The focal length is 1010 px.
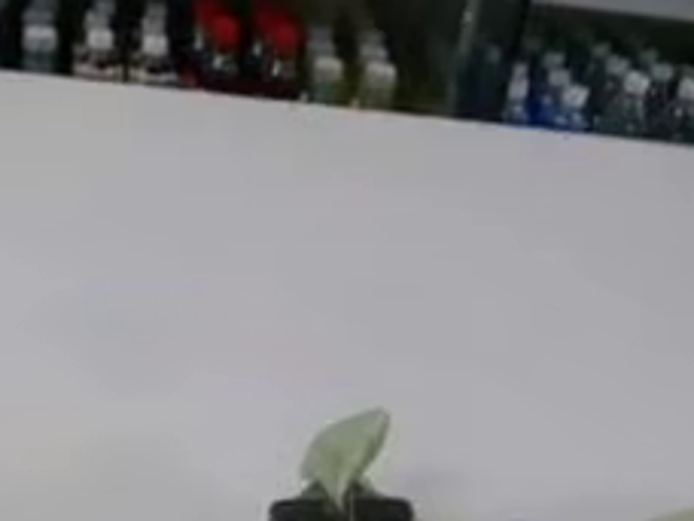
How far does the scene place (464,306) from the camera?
1.315 ft

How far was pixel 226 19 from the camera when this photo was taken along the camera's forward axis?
4.113ft

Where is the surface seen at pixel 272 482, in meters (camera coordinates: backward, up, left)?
(-0.296, -0.066, 0.023)

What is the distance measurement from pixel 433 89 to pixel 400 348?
3.116ft

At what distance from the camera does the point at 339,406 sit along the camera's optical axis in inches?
13.12

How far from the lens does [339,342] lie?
36.4 centimetres

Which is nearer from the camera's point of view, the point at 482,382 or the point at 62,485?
the point at 62,485

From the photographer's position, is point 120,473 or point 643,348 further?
point 643,348

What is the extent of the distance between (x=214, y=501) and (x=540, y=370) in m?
0.142

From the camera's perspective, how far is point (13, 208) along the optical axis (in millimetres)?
400

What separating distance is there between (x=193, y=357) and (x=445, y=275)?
0.411ft

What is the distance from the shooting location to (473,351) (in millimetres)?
375

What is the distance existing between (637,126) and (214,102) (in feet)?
3.255

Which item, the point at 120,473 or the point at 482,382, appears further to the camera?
the point at 482,382

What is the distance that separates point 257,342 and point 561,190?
0.716ft

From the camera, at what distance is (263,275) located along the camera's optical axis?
39.3 centimetres

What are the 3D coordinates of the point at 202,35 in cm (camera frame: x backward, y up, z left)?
(-127.0, 28.6, 18.5)

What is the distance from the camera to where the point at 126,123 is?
48.5 cm

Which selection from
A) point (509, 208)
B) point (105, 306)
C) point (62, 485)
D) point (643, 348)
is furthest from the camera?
point (509, 208)

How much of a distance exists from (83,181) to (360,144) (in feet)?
0.488

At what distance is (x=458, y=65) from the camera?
120.9 centimetres

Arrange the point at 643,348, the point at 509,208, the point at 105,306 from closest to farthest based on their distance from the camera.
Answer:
the point at 105,306, the point at 643,348, the point at 509,208

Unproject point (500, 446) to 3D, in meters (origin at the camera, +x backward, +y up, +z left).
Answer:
(-0.331, -0.060, -0.049)
